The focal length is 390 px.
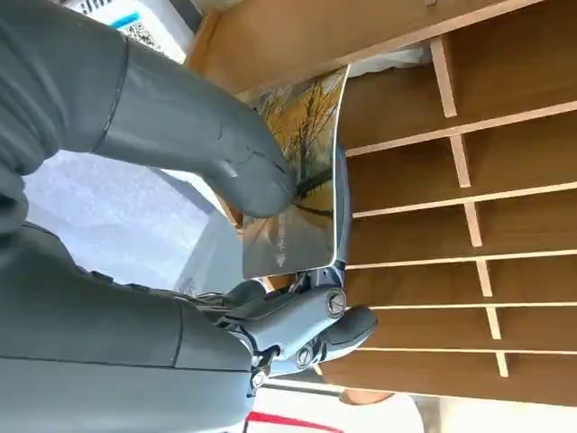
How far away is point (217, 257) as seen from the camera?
1385mm

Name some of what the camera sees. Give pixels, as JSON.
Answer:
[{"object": "card", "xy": [301, 180]}]

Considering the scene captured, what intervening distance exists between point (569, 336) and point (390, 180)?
0.117 m

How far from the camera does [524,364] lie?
0.203 m

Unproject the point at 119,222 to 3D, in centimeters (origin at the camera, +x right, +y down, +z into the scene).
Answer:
(-91.0, 3.1, 211.4)

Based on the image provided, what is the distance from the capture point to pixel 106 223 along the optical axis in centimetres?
213.4

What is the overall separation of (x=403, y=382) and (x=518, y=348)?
0.069 meters

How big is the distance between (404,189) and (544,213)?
53 mm

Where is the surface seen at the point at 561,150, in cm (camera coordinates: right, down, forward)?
(9.1, -2.2, 12.7)

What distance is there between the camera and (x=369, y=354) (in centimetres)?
24.3

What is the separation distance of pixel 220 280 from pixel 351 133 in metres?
1.281

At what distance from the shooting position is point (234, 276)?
1419mm

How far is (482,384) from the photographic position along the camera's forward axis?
0.206 metres

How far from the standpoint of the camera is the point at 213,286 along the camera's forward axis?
1342mm

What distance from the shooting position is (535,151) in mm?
131
